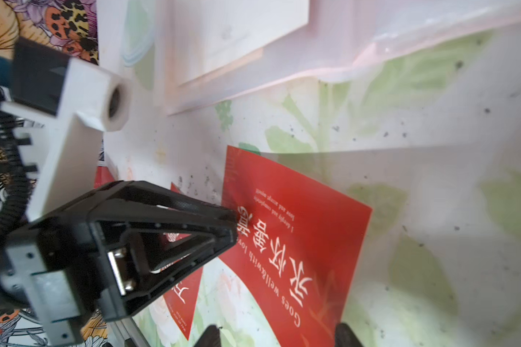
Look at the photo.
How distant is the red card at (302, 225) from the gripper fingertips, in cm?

6.5 centimetres

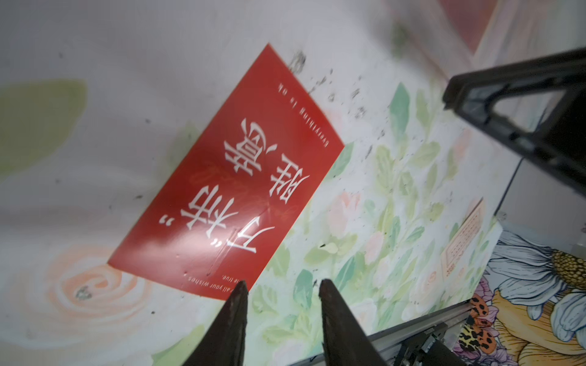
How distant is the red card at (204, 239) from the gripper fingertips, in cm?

6.4 centimetres

